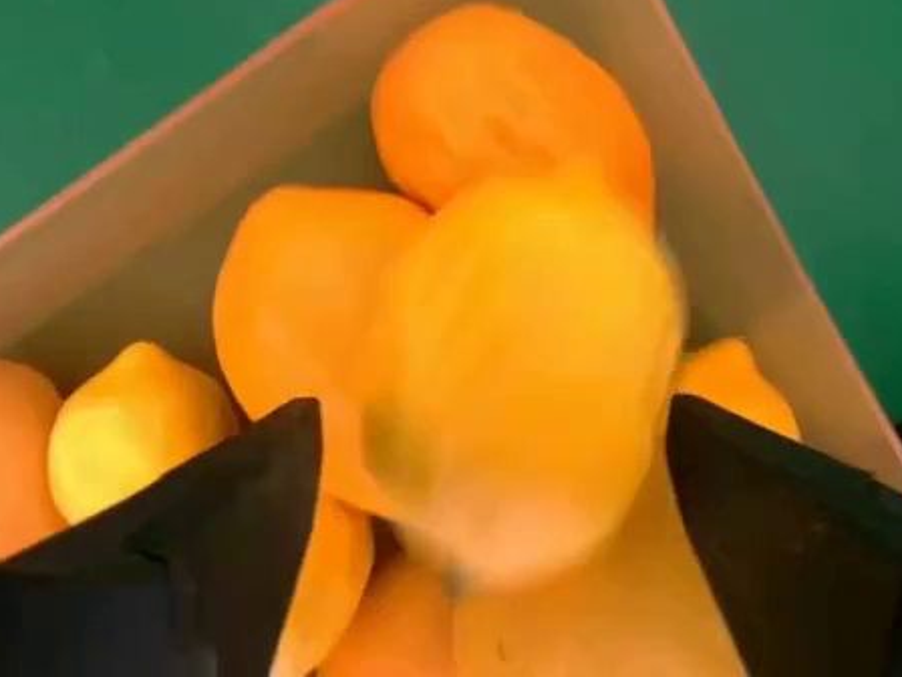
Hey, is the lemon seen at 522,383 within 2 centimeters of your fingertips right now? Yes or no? yes
